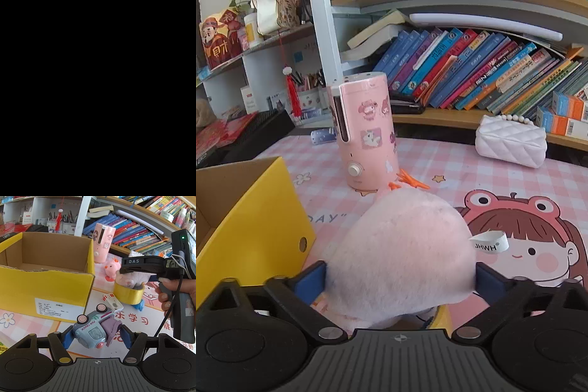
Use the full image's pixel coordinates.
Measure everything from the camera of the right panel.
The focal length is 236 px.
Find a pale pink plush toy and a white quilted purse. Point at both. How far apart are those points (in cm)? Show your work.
Pale pink plush toy: at (404, 251), depth ≈ 10.5 cm
White quilted purse: at (511, 143), depth ≈ 33.2 cm
Gap across the image ≈ 21.4 cm
Depth gap = 33.2 - 10.5 = 22.7 cm
Total distance = √(gap across the image² + depth gap²) = √(21.4² + 22.7²) = 31.2 cm
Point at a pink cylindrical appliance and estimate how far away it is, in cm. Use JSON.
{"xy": [365, 132], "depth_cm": 28.7}
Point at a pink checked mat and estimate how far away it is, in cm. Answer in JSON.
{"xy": [565, 195], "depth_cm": 29.5}
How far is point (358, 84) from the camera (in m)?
0.25
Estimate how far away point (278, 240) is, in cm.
20.4
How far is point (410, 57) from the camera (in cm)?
43.8
